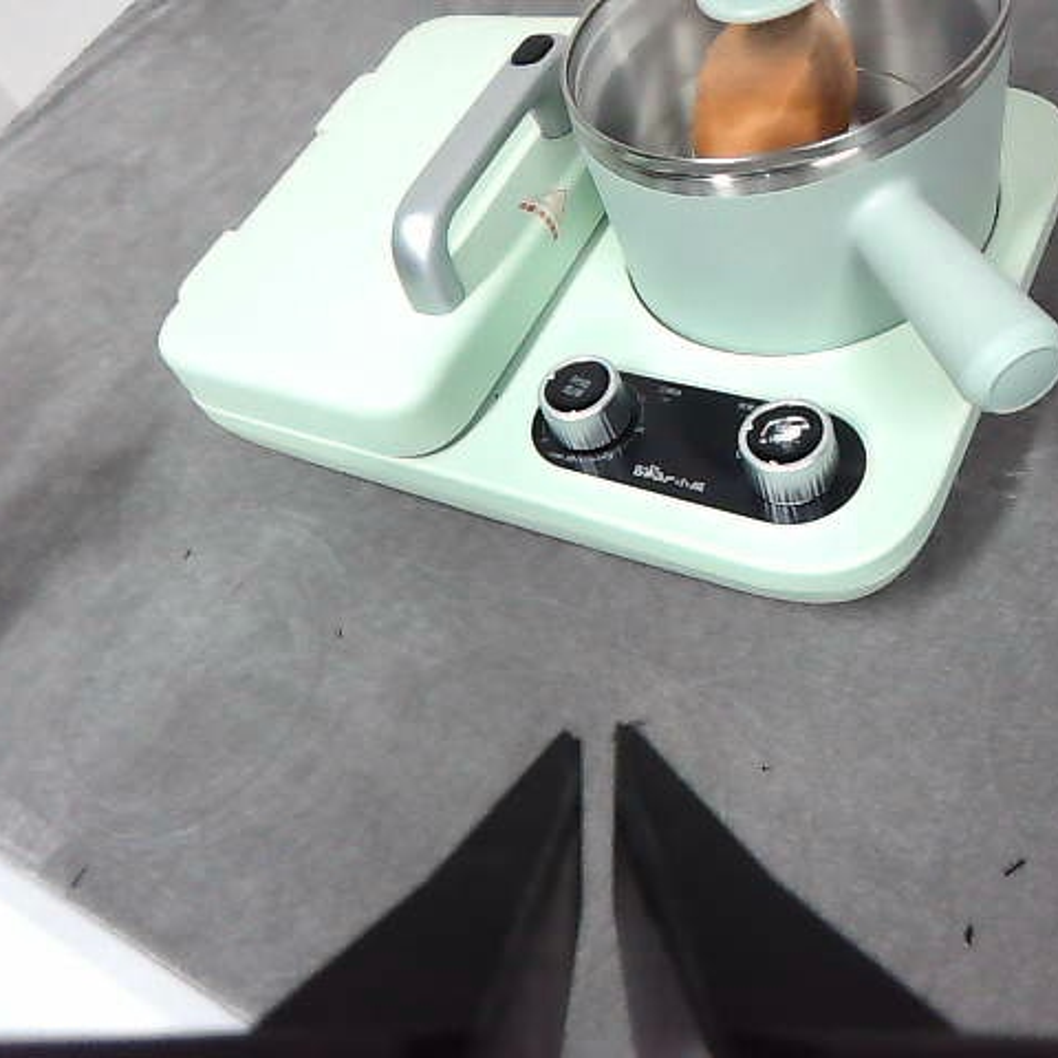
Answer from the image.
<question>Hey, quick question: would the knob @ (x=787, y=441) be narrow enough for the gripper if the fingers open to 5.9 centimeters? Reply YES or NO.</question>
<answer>YES</answer>
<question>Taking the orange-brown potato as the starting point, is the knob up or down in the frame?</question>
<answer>down</answer>
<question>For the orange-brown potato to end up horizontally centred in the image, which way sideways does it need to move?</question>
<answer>left</answer>
